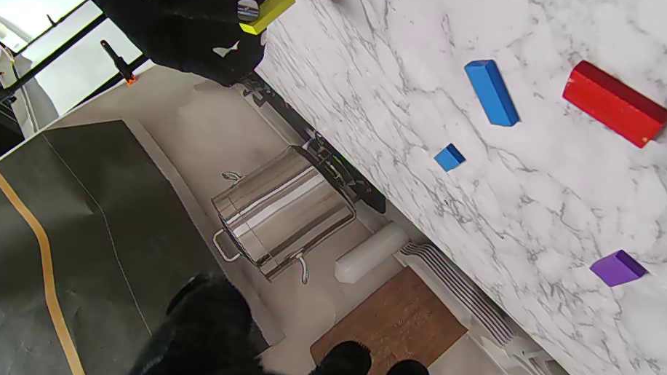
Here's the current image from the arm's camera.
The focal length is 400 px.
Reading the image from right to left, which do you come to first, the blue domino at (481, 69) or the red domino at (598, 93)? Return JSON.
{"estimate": "the red domino"}
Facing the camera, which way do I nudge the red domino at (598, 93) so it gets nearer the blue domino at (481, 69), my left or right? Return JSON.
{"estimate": "right"}
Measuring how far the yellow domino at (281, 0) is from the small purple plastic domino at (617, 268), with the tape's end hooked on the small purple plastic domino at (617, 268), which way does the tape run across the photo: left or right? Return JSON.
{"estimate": "left"}
